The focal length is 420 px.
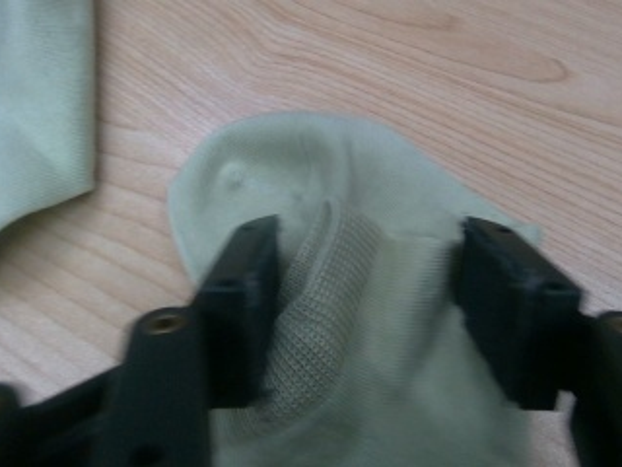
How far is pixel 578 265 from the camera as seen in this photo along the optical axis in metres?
0.114

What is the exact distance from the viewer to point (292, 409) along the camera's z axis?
82 mm

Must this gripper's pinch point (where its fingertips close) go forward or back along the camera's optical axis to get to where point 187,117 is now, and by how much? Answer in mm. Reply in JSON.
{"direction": "forward", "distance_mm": 22}

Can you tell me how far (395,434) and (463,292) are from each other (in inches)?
1.26

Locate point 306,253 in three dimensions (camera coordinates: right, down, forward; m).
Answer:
(-0.001, 0.004, 0.092)

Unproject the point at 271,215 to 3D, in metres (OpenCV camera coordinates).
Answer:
(-0.009, -0.004, 0.100)

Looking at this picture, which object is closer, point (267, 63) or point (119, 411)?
point (119, 411)

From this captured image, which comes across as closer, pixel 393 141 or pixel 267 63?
pixel 393 141

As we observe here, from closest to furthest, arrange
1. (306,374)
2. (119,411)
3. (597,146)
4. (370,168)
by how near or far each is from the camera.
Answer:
(119,411)
(306,374)
(370,168)
(597,146)

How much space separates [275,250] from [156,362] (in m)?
0.036

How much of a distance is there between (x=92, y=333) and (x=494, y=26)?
0.164 metres

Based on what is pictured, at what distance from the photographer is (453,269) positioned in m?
0.092

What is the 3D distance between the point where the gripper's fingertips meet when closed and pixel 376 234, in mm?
18

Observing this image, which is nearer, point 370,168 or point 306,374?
point 306,374

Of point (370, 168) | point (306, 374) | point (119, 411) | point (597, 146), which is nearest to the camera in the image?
point (119, 411)

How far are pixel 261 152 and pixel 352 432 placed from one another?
2.62 inches

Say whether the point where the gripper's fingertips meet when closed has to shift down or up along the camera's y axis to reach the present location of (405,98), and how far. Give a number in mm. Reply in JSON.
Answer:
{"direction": "up", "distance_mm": 51}

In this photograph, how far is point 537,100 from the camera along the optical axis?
5.41 inches

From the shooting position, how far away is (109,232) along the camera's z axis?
118 mm

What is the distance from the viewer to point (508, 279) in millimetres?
72

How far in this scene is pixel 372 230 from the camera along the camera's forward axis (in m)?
0.095

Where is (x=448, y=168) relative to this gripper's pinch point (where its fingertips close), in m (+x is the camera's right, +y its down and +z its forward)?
(0.027, -0.026, 0.011)

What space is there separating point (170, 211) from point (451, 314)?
0.072m

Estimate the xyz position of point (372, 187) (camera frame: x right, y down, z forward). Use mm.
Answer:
(15, -11, 103)

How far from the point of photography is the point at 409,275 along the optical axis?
0.090 m

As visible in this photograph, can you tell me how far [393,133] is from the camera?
12.0cm
